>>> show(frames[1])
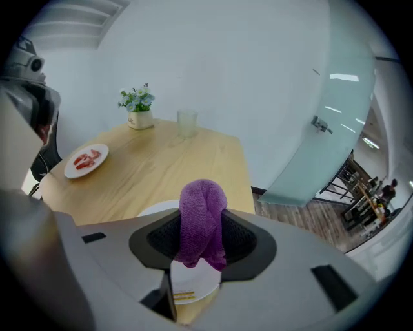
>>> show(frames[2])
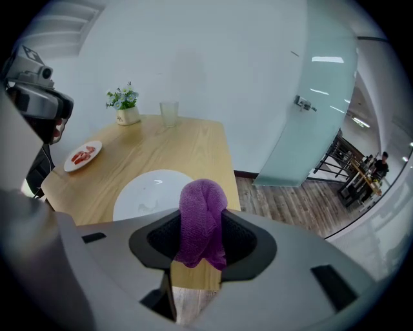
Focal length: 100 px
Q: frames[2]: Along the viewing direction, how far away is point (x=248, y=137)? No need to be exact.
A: 867 mm
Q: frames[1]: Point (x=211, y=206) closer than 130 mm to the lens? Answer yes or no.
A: Yes
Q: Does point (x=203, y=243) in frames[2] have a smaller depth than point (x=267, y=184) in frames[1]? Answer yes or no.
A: Yes
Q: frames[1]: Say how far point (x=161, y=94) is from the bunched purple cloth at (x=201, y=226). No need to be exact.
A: 927 mm
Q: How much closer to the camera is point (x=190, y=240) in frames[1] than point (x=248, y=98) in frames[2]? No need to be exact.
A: 570 mm
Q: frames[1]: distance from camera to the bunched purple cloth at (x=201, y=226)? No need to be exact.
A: 79 mm
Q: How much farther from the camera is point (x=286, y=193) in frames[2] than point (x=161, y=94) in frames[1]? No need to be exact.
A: 436 mm
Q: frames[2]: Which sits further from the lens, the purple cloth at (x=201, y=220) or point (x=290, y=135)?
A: Point (x=290, y=135)
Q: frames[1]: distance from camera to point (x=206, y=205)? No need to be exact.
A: 95 mm
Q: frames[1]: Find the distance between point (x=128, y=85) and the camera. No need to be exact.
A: 634 mm
